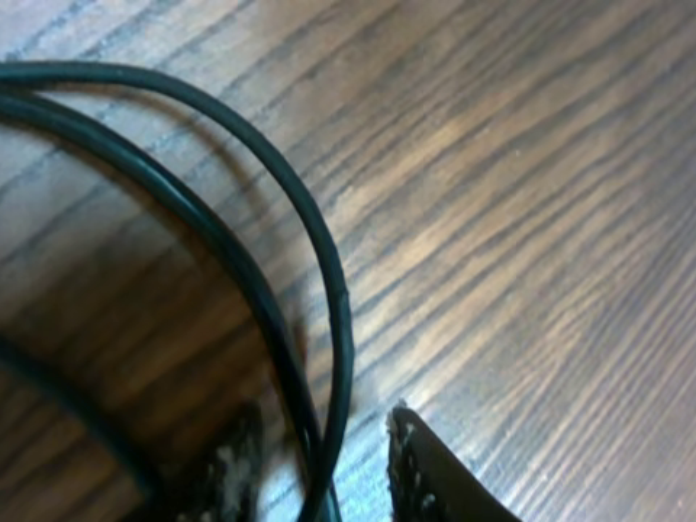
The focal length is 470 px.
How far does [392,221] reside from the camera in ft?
0.352

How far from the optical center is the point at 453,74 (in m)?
0.112

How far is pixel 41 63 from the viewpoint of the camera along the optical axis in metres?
0.077

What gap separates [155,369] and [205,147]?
0.143ft

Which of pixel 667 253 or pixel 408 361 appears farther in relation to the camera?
pixel 667 253

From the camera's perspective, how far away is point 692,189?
0.490 feet

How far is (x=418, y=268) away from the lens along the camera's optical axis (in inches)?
4.37

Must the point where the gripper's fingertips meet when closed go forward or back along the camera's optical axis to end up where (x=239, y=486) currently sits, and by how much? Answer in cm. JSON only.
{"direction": "back", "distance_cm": 2.0}

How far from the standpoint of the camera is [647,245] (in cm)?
14.3

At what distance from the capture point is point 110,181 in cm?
8.4

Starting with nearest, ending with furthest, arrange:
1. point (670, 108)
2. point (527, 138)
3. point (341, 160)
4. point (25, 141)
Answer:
point (25, 141)
point (341, 160)
point (527, 138)
point (670, 108)

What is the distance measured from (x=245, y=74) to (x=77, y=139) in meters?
0.033

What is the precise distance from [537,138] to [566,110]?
13mm

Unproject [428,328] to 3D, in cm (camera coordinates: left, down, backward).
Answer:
(-1.9, 1.6, -11.3)

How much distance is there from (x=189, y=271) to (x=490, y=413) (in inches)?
3.29

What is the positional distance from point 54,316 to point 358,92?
7.5 cm

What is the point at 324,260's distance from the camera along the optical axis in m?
0.100

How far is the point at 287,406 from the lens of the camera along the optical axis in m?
0.100

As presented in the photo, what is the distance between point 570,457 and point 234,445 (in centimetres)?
10.6

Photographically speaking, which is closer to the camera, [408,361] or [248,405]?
[248,405]

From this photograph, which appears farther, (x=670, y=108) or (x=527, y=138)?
(x=670, y=108)

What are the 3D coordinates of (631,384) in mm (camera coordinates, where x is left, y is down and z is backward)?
(-85, 37, -143)

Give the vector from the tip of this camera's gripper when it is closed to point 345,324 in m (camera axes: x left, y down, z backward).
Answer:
(-0.004, -0.020, -0.009)

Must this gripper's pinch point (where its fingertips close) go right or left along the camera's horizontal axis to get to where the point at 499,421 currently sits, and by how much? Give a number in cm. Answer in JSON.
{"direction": "right", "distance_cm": 4.4}

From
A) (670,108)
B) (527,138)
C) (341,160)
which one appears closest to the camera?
(341,160)

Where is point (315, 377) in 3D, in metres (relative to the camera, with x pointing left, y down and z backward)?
(0.007, 0.025, -0.102)

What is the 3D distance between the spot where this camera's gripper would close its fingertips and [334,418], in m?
0.009
